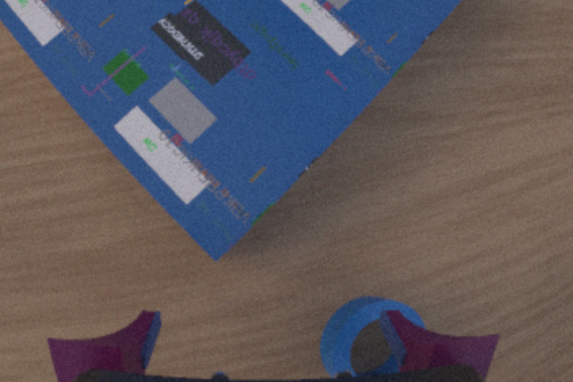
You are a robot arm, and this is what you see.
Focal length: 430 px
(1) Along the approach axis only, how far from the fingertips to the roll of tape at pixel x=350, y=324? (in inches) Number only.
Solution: 0.4
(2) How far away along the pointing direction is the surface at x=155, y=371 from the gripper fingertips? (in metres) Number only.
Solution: 0.009
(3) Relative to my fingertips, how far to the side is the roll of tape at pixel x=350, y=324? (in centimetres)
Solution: 3.5 right
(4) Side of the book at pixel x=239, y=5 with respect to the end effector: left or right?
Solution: left
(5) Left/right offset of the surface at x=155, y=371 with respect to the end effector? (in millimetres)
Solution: 51 left
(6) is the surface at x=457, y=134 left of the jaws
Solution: no
